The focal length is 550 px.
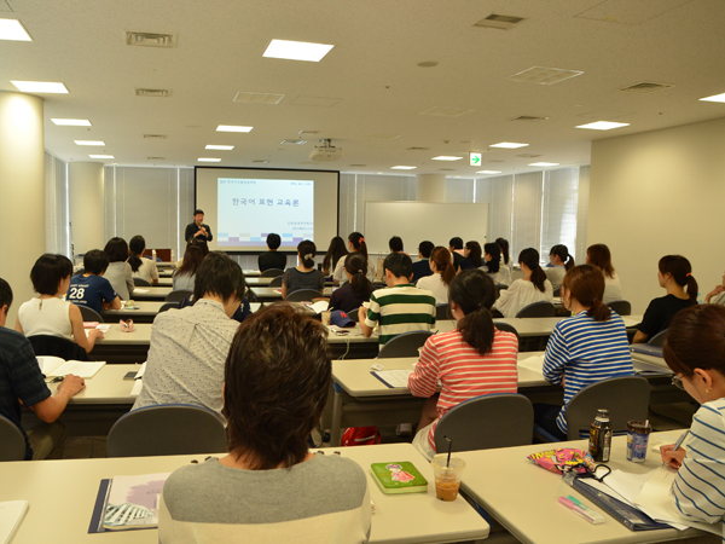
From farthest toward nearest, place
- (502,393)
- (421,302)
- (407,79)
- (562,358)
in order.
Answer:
(407,79), (421,302), (562,358), (502,393)

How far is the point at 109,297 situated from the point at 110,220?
1176cm

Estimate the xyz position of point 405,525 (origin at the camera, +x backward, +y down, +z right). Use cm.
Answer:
(-155, 71, 12)

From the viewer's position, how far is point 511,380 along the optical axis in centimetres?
257

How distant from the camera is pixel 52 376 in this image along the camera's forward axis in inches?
113

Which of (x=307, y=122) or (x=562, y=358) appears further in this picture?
(x=307, y=122)

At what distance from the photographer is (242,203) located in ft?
44.5

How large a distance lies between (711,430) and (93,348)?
3819 millimetres

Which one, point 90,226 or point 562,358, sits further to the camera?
point 90,226

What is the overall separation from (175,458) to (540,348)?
4.21 meters

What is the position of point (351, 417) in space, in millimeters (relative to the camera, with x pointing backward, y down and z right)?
(-3063, 807, -63)

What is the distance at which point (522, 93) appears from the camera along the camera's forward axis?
245 inches

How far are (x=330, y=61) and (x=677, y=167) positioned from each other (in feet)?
19.8

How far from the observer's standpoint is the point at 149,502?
1626 mm

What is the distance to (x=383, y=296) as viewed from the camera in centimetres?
378

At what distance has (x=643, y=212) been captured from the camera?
29.6 ft

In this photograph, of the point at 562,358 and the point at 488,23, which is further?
the point at 488,23

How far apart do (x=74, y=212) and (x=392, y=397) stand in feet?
42.7

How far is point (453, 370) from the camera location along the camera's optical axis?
2.49 meters

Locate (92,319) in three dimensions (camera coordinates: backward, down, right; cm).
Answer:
(-444, 38, -217)

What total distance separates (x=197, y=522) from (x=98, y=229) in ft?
46.4

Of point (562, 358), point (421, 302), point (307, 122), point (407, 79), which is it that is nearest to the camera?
point (562, 358)

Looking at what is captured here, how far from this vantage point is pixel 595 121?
7855 mm
